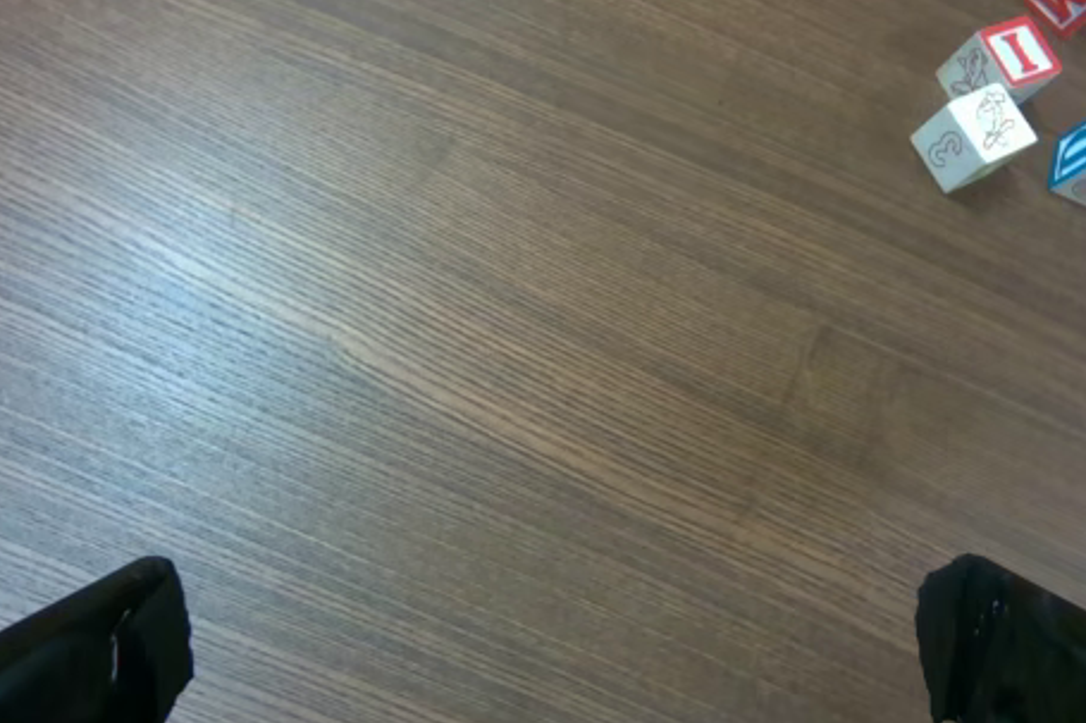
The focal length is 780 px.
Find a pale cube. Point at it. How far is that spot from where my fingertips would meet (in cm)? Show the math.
Where the fingertips would meet: pixel (560, 599), depth ~ 9.5 cm
Pale cube: pixel (977, 132), depth ~ 31.3 cm
Ahead = object depth - fingertip depth = 31.3 - 9.5 = 21.8 cm
Right of the fingertips ~ 16.7 cm
Down from the fingertips ~ -11.2 cm
Distance = sqrt(ahead**2 + right**2 + down**2) = sqrt(21.8**2 + 16.7**2 + (-11.2)**2) = 29.7 cm
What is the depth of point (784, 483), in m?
0.287
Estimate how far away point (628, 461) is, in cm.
28.0
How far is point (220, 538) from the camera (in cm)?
25.0
